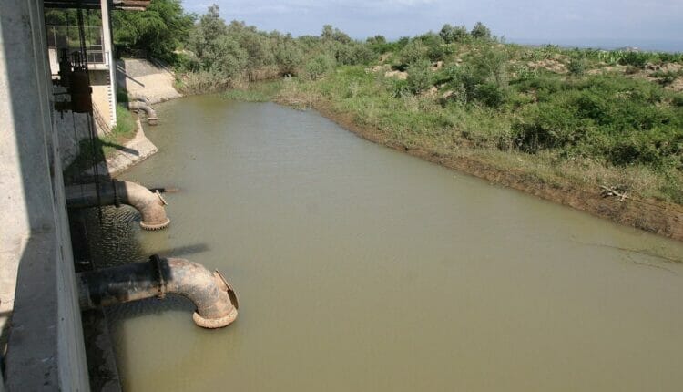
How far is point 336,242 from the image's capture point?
10.3 meters

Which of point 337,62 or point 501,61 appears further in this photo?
point 337,62

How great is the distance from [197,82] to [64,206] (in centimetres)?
2664

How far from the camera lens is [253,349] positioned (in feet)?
22.5

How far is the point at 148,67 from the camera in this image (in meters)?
29.6

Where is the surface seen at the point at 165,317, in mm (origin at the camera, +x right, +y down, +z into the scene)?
(-2572, 1775, 7219)

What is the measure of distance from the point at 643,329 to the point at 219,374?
6.63 m

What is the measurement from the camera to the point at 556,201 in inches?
530

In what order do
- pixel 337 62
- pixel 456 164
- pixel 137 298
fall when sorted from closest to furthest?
pixel 137 298, pixel 456 164, pixel 337 62

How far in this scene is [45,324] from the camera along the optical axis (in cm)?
248

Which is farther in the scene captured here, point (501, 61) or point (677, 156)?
point (501, 61)

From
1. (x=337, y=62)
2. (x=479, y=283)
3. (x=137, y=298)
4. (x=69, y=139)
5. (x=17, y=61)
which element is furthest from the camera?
(x=337, y=62)

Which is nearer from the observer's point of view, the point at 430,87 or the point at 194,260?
the point at 194,260

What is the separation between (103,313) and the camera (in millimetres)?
6598

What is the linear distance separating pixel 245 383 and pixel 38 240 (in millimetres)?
3682

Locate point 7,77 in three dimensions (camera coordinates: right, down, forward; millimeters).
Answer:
(-2083, -736, 3086)

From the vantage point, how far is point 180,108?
25.6m

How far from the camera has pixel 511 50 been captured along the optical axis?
105 feet

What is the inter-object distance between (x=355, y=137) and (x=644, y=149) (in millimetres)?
10569

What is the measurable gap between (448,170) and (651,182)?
223 inches

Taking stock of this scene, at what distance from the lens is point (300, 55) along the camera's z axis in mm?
41031

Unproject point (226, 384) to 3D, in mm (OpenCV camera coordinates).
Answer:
(-1455, 2375, 6246)

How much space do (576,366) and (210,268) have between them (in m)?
6.05
